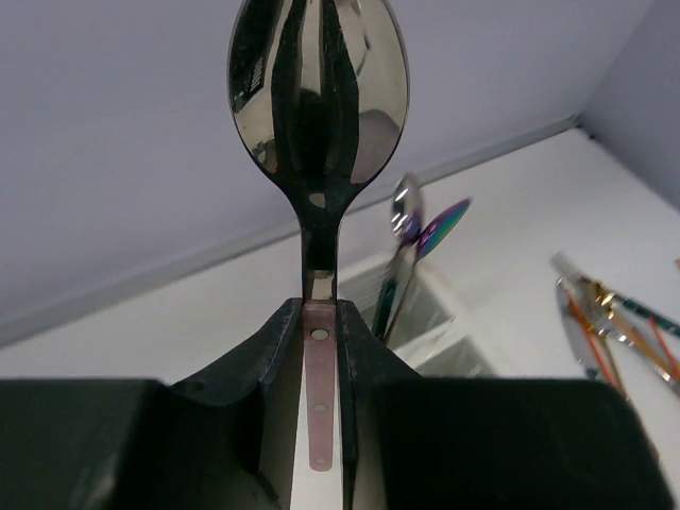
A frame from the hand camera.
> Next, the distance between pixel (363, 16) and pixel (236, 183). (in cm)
39.3
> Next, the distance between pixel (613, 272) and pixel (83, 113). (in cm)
62.1
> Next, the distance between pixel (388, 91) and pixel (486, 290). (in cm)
45.0
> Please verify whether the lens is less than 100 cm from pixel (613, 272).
yes
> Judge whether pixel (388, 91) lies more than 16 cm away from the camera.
no
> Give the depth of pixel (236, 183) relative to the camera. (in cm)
47.0
